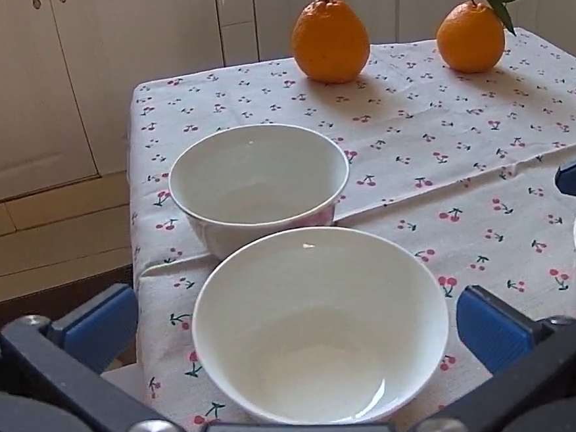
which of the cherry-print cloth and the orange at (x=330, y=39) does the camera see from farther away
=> The orange
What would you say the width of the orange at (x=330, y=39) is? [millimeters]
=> Around 87 millimetres
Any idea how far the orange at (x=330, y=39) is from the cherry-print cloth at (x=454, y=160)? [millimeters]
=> Around 179 millimetres
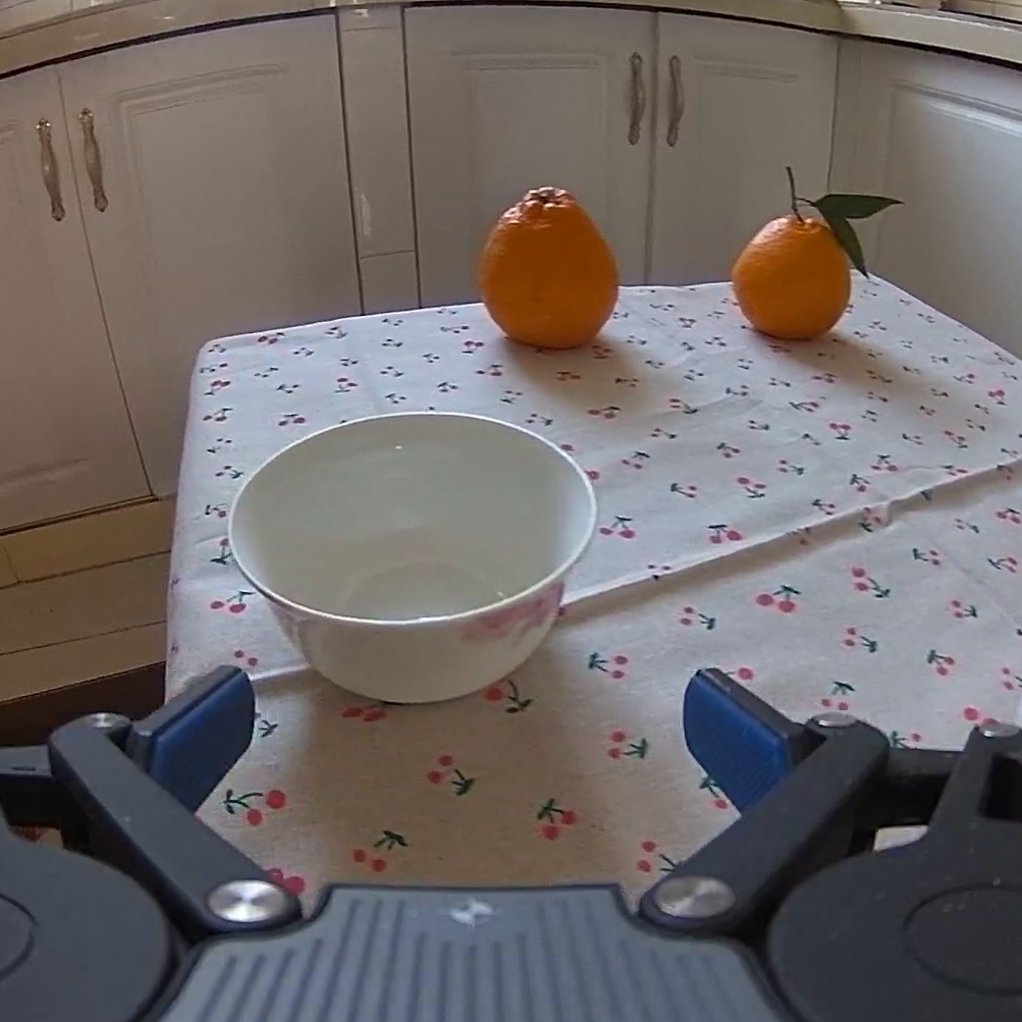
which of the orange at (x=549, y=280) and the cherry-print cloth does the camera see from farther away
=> The orange
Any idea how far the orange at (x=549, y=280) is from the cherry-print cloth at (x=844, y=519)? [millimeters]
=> Around 207 millimetres
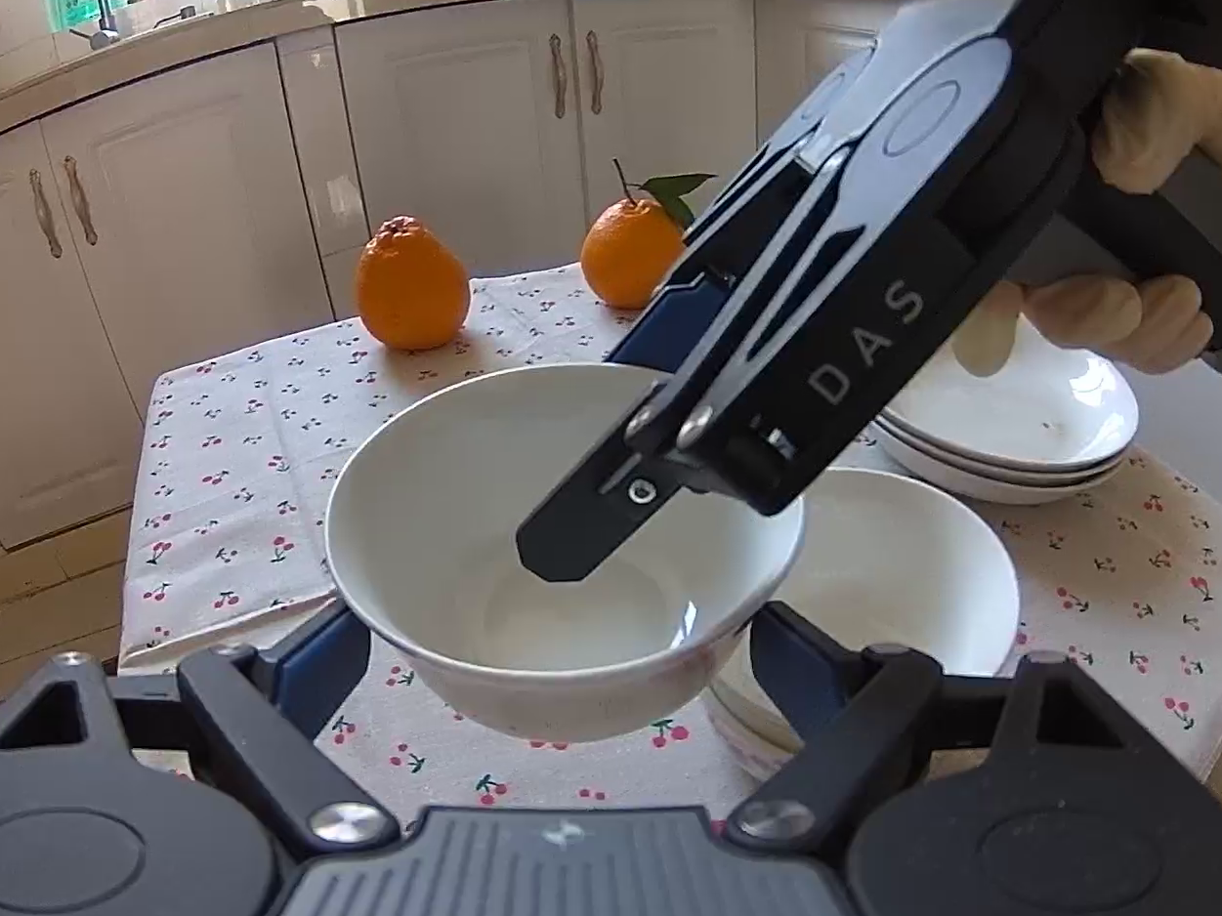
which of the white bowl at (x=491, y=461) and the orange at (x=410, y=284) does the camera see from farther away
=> The orange
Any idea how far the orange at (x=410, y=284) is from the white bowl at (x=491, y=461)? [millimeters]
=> Around 310 millimetres
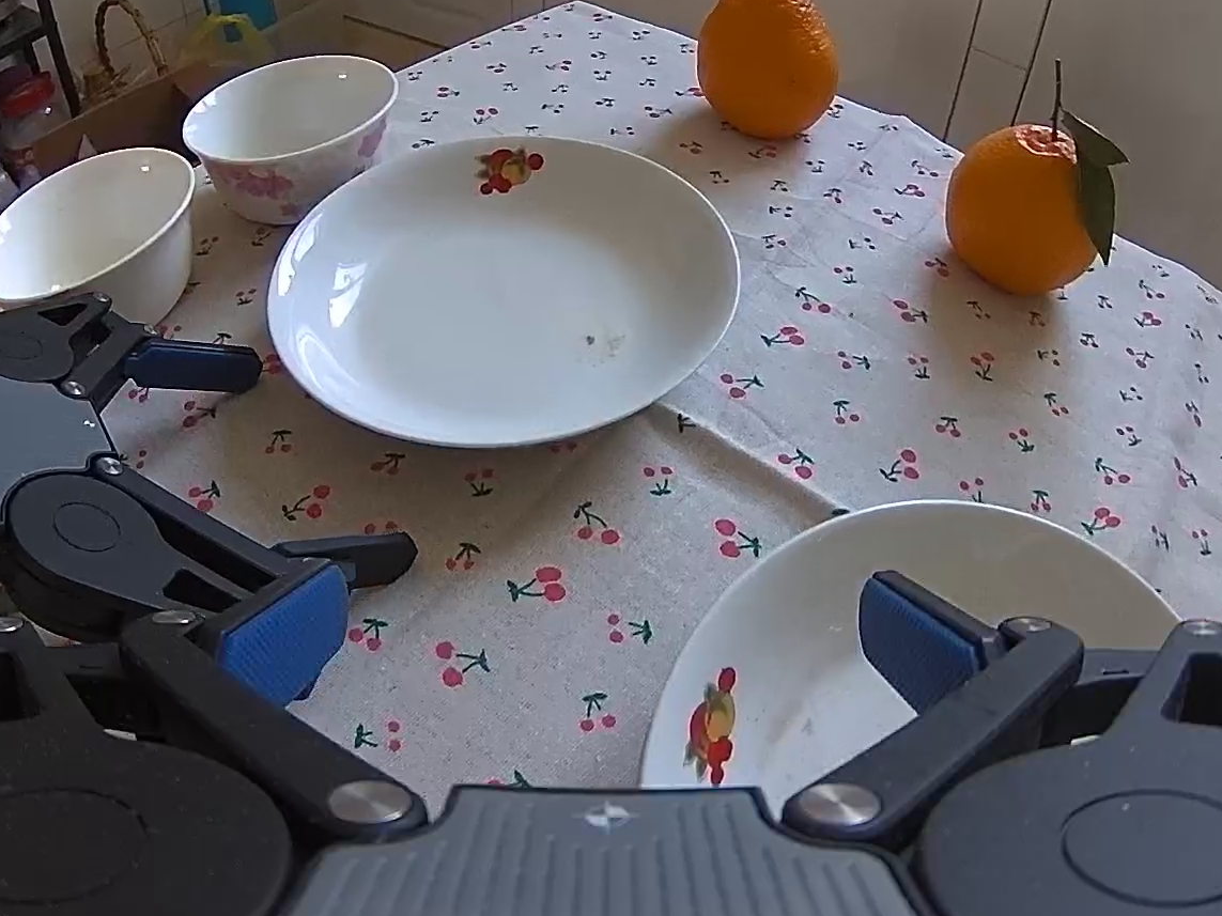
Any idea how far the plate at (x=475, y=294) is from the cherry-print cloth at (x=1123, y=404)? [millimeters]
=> Around 296 millimetres
